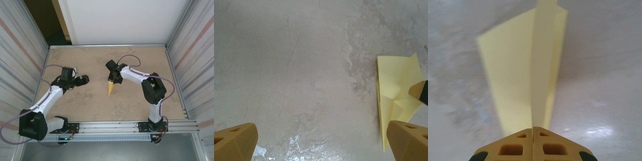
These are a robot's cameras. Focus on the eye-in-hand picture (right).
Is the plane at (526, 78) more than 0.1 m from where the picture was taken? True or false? true
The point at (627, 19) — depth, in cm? 11.2 cm
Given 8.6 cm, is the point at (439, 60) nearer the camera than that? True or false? false
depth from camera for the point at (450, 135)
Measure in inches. 6.5 in
